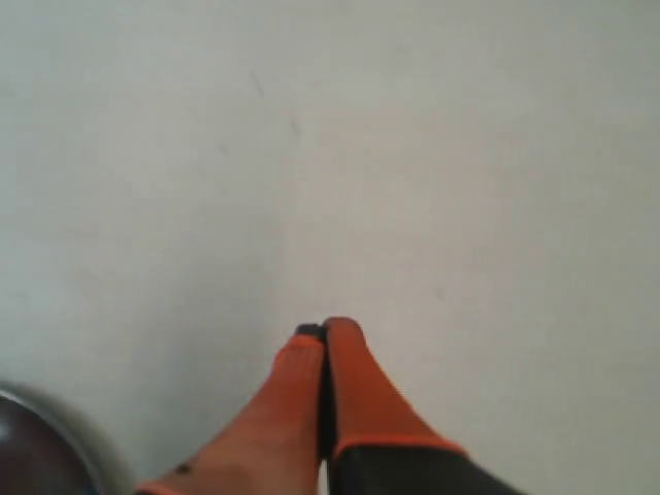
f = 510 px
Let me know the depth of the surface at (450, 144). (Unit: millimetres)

402

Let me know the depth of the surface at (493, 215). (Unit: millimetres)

381

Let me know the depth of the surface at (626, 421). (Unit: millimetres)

335

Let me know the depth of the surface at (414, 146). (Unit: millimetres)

401

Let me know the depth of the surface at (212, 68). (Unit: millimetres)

431

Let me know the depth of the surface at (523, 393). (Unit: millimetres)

340

